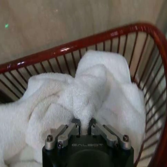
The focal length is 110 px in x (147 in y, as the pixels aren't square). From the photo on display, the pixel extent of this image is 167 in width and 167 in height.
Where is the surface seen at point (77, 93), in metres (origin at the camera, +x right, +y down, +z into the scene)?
(-0.011, 0.013, 0.203)

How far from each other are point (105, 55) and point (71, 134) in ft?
0.483

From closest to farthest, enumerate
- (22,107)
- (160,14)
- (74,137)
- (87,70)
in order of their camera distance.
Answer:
(74,137) < (22,107) < (87,70) < (160,14)

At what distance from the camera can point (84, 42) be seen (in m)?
0.233

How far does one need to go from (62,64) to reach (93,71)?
9.0 cm

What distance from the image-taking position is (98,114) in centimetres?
21.2

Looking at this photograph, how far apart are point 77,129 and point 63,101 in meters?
0.050

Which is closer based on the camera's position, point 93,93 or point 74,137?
point 74,137

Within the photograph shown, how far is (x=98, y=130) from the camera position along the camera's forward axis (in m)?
0.163

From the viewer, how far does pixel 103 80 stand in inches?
8.74

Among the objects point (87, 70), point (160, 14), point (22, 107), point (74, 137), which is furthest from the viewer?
point (160, 14)

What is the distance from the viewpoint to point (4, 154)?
18.3cm

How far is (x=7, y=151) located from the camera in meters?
0.185

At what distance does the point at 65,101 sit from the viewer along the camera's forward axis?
0.673ft

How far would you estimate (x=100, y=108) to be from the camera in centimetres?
21.7

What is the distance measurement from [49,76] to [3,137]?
0.384 feet

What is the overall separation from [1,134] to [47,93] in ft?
0.304

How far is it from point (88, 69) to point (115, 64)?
5.7 cm

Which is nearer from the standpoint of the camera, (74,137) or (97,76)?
(74,137)

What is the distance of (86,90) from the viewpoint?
206 mm

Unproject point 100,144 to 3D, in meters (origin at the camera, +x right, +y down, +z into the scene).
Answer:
(0.020, 0.054, 0.133)

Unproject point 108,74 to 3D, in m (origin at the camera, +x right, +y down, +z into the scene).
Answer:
(0.052, -0.014, 0.236)

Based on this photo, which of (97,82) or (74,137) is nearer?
(74,137)
